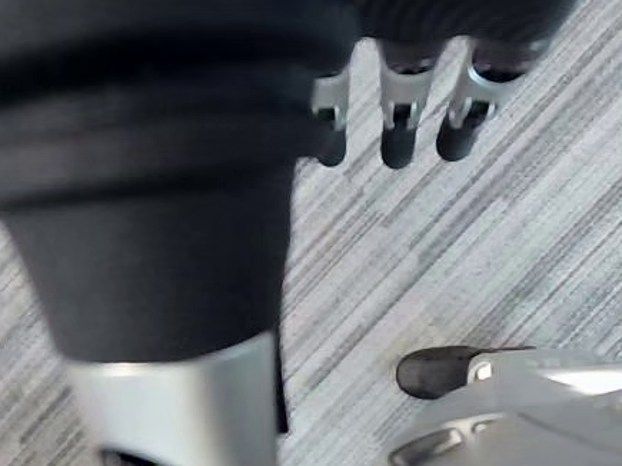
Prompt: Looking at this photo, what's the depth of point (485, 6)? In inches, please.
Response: 2.5 in

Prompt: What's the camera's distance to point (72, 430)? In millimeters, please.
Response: 668 mm

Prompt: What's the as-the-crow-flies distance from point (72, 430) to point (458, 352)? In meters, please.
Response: 0.596 m

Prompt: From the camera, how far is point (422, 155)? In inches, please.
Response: 25.0 in

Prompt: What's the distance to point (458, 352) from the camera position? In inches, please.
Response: 19.6 in

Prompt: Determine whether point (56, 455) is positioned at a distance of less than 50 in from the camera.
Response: Yep

